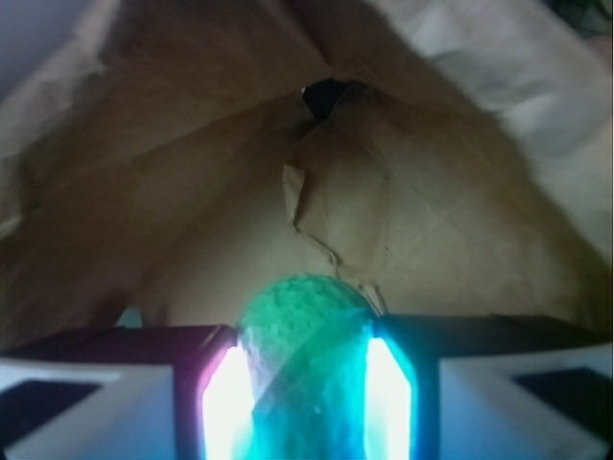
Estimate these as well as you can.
The point at [459, 261] closer than 0.3 m to the lens? True or false?
=> true
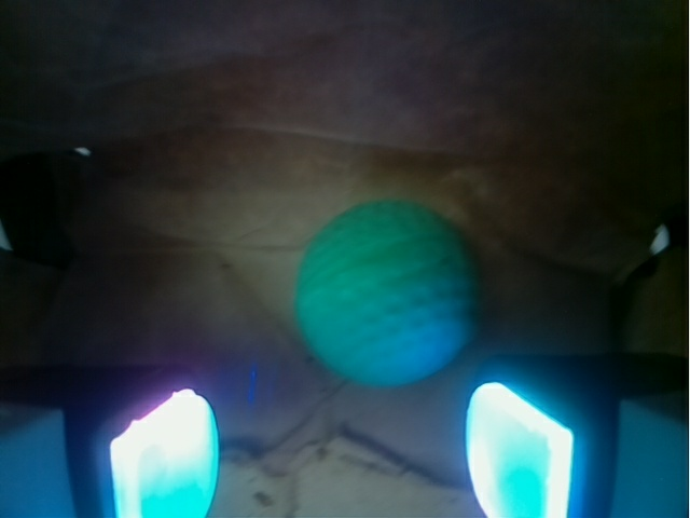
The point at [108, 354] closer than 0.056 m to the lens? True or false?
=> false
